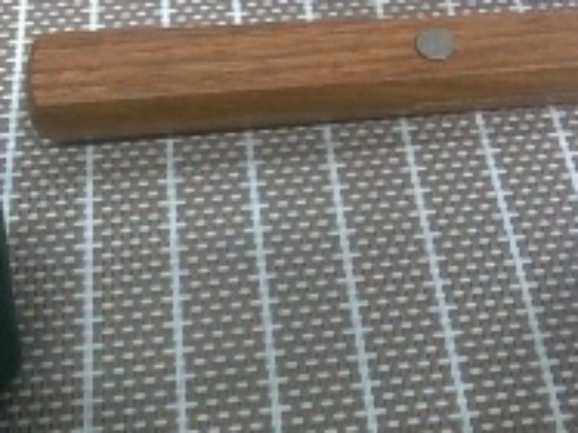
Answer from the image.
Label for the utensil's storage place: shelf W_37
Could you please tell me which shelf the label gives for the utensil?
The label gives shelf W_37.
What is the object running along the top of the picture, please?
A wooden handle with a metal rivet
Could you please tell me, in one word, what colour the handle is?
Brown
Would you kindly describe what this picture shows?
A wooden handle with a round metal rivet lies on a grey woven surface with pale stripes, and part of something dark shows at the left edge.
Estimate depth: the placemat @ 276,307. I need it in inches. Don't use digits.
four inches
